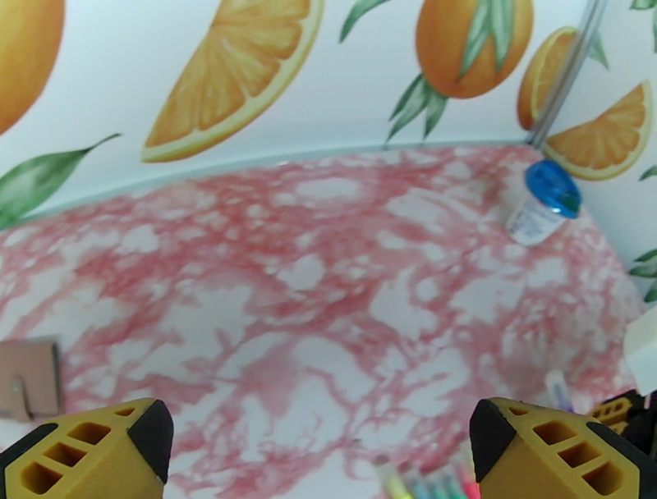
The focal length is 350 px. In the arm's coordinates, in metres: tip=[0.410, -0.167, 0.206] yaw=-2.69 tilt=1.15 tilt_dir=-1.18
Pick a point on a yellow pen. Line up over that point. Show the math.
Yellow pen: pixel (388, 475)
Where the gripper would land: (292, 462)
Error right in the image ≈ 0.081 m
Error up in the image ≈ -0.014 m
Image right, in the arm's axes = (cos(yaw), sin(yaw)) = (cos(-2.69), sin(-2.69)) = (-0.900, -0.436)
Image up, in the arm's axes = (-sin(yaw), cos(yaw)) = (0.436, -0.900)
Move = error right · image right + error up · image up = 0.081 · (-0.900, -0.436) + (-0.014) · (0.436, -0.900) = (-0.079, -0.023) m
New position = tip + move = (0.410, -0.167) + (-0.079, -0.023) = (0.331, -0.190) m
Length of the move = √((-0.079)² + (-0.023)²) = 0.082 m
Lined up before the move (within 0.02 m)? 0.082 ≥ 0.02, so no
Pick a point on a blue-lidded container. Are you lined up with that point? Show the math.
Blue-lidded container: pixel (553, 199)
Where the gripper would land: (292, 462)
Error right in the image ≈ 0.302 m
Error up in the image ≈ 0.253 m
Image right, in the arm's axes = (cos(yaw), sin(yaw)) = (cos(-2.69), sin(-2.69)) = (-0.900, -0.436)
Image up, in the arm's axes = (-sin(yaw), cos(yaw)) = (0.436, -0.900)
Move = error right · image right + error up · image up = 0.302 · (-0.900, -0.436) + 0.253 · (0.436, -0.900) = (-0.161, -0.359) m
New position = tip + move = (0.410, -0.167) + (-0.161, -0.359) = (0.249, -0.526) m
Length of the move = √((-0.161)² + (-0.359)²) = 0.393 m
Lined up (within 0.02 m)? 0.393 ≥ 0.02, so no
